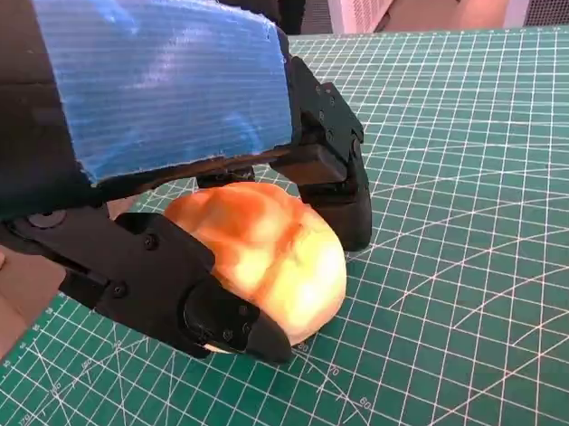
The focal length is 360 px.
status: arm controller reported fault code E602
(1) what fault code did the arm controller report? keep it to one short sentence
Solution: the arm controller reported fault code E602.
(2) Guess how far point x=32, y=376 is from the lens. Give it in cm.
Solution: 16.5 cm or so.
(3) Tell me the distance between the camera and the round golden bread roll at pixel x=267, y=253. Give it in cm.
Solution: That's 11.6 cm.
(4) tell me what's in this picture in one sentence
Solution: a black robotic gripper with blue tape on it is closed around a rounded orange and cream object that looks like a bread roll, over a green mat with white grid lines.
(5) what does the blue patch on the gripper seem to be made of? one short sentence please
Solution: it looks like strips of blue masking tape.
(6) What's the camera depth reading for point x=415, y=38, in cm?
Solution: 27.2 cm from the camera.
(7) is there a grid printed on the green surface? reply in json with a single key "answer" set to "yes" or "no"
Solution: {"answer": "yes"}
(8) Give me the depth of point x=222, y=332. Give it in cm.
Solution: Approximately 9.0 cm.
